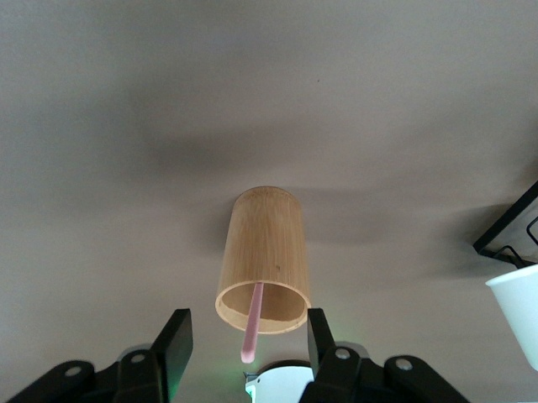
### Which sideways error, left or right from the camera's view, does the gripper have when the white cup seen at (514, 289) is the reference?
left

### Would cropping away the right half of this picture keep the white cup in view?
no

